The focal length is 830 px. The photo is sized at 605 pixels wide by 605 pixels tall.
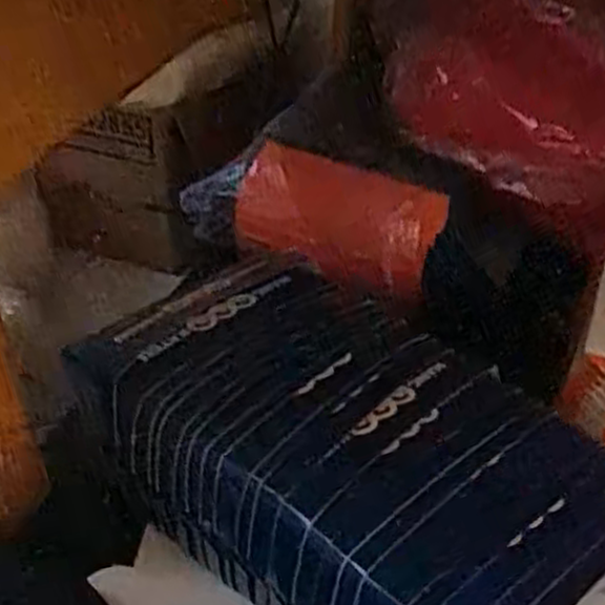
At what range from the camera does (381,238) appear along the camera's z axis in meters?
0.714

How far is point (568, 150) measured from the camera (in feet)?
2.247

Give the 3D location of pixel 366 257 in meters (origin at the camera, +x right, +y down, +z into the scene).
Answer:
(0.055, -0.037, 0.718)

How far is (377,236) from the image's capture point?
714 millimetres

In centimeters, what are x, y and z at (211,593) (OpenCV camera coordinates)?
(-5.9, 18.9, 52.7)

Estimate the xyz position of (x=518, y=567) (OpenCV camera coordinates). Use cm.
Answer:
(10.9, 13.3, 40.1)

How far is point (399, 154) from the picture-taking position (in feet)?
2.336

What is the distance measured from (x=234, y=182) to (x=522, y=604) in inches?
19.22

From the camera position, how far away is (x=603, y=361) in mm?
521

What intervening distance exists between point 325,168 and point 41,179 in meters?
0.318

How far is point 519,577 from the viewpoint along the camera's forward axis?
0.395 m

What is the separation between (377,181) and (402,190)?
0.078 ft

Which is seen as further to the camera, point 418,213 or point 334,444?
point 418,213

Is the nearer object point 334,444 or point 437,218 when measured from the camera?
point 334,444

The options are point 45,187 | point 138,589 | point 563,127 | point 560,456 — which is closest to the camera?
point 560,456

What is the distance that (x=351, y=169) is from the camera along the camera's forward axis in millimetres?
730

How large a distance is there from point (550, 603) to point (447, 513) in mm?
74

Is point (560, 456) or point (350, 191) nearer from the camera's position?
point (560, 456)

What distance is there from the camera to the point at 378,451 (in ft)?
1.537

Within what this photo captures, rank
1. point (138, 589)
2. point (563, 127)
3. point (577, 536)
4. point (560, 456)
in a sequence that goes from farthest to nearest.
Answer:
point (563, 127)
point (138, 589)
point (560, 456)
point (577, 536)

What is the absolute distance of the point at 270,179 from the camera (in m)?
0.753

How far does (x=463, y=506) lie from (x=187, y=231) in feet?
1.608
